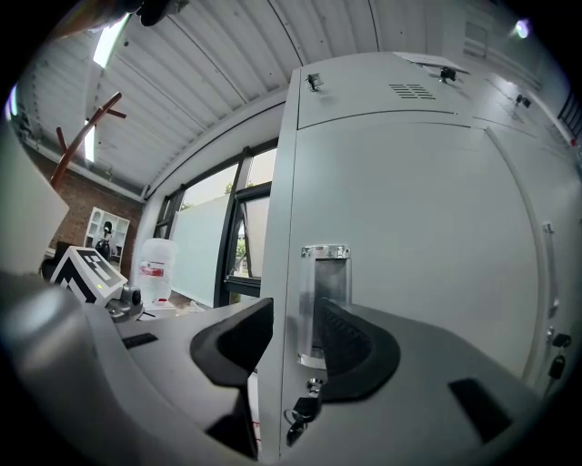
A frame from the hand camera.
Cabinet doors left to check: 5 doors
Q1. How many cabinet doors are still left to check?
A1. There are 5 doors left to check.

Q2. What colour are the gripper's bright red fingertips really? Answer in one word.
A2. Black

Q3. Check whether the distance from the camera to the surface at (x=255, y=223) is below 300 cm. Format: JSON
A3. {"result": true}

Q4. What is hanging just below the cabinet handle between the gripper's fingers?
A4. Keys in a lock

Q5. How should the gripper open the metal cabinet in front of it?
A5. Grip the metal handle firmly and pull gently, making sure the lock is released first.

